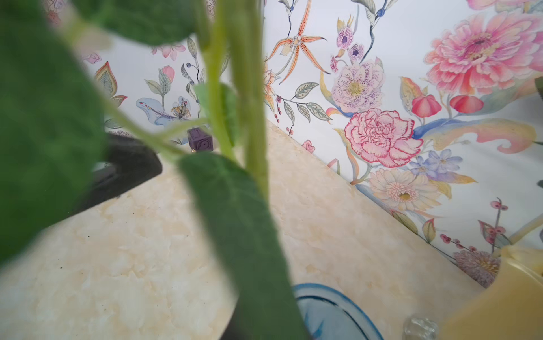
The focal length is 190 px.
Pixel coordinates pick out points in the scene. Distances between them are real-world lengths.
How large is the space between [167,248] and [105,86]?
1.242ft

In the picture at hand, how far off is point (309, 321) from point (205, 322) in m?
0.328

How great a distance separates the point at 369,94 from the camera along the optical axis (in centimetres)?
42.3

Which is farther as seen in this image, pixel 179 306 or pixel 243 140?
pixel 179 306

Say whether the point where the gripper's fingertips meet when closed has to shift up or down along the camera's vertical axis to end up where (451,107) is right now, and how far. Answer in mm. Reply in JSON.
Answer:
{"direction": "up", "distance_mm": 141}

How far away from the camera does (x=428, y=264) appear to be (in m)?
0.402

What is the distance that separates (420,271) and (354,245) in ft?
0.441

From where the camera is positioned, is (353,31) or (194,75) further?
(194,75)

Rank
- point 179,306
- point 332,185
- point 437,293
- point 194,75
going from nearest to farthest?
point 179,306, point 437,293, point 332,185, point 194,75

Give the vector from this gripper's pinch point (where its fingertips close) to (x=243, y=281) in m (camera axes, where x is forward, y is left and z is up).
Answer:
(-0.017, 0.009, 0.005)

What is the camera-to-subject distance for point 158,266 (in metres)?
0.354

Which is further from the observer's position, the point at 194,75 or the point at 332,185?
the point at 194,75

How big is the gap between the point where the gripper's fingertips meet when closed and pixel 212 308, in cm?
29.7

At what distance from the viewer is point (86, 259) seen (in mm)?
349

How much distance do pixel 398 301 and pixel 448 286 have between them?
0.392 feet

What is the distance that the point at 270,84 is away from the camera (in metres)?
0.658

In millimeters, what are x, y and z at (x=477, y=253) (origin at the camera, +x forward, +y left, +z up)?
(377, -423, -168)

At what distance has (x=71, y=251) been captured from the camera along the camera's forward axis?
35.6cm

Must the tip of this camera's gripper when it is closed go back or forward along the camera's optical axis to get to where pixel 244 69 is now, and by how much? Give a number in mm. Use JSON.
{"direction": "back", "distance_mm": 29}

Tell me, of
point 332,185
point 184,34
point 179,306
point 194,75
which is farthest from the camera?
point 194,75

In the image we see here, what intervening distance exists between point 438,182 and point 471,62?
203 mm

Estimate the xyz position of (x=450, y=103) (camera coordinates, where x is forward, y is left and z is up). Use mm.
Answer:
(329, -323, 96)

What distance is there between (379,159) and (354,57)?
8.94 inches

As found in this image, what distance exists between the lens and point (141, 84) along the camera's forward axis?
0.491m

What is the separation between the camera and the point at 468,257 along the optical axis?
1.285 ft

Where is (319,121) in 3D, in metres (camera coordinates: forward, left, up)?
(0.550, -0.158, 0.113)

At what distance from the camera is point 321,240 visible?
415mm
